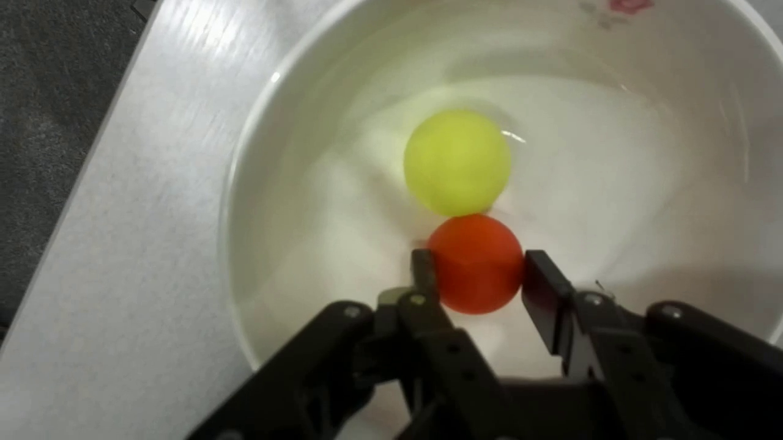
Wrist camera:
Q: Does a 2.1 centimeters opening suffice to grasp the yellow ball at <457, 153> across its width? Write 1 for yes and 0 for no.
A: 0
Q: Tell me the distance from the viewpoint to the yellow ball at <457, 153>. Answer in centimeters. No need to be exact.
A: about 15 centimeters
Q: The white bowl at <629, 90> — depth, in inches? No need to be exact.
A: about 6 inches
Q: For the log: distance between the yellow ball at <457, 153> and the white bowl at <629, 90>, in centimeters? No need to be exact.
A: about 6 centimeters
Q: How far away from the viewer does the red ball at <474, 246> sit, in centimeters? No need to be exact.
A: about 16 centimeters
